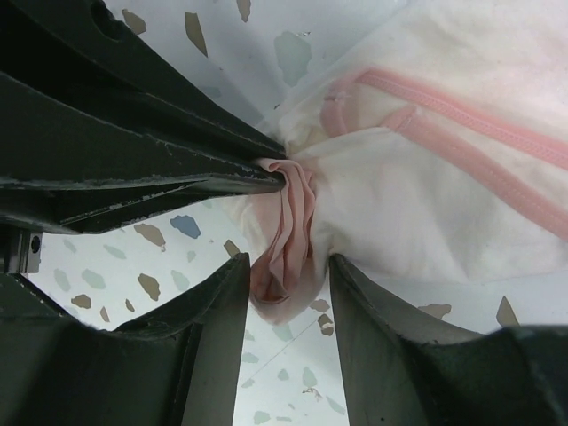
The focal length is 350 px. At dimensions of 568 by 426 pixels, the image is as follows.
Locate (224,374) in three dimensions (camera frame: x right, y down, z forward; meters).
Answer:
(-0.018, 0.044, 0.097)

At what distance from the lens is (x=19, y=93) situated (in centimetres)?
6.4

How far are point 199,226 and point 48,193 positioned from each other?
89 millimetres

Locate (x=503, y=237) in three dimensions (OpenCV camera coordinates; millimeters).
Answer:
(74, 7, 120)

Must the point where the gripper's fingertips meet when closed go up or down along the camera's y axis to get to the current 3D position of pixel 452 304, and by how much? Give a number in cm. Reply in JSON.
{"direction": "down", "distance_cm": 2.2}

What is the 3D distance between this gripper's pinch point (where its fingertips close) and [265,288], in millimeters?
15

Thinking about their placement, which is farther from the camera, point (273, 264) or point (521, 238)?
point (273, 264)

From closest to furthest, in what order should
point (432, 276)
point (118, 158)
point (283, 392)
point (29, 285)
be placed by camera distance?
point (118, 158), point (432, 276), point (283, 392), point (29, 285)

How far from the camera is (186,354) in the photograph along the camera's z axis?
0.208 ft

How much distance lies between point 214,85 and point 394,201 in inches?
3.63

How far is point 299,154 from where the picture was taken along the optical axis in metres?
0.141

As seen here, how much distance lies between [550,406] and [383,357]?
1.49 inches

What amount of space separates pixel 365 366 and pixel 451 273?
0.068 meters

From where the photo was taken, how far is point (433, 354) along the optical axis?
43 millimetres

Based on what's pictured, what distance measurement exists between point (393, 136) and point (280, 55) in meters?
0.057

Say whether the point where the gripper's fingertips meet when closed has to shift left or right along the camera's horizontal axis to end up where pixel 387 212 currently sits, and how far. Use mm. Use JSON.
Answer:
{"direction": "right", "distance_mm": 39}

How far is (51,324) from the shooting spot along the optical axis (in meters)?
0.034

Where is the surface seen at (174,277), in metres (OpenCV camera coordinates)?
(-0.070, 0.035, 0.208)

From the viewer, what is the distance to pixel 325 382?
0.202 m

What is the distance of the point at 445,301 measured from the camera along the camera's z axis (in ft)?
0.522

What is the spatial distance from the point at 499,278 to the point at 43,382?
13.8 cm

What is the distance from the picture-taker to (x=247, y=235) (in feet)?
0.559

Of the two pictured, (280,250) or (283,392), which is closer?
(280,250)

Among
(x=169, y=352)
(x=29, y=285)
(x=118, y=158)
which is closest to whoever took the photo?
(x=169, y=352)

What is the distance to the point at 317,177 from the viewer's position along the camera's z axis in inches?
5.65

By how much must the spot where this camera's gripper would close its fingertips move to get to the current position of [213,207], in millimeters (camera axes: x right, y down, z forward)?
(-38, -24, 30)

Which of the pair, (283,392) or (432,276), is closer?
(432,276)
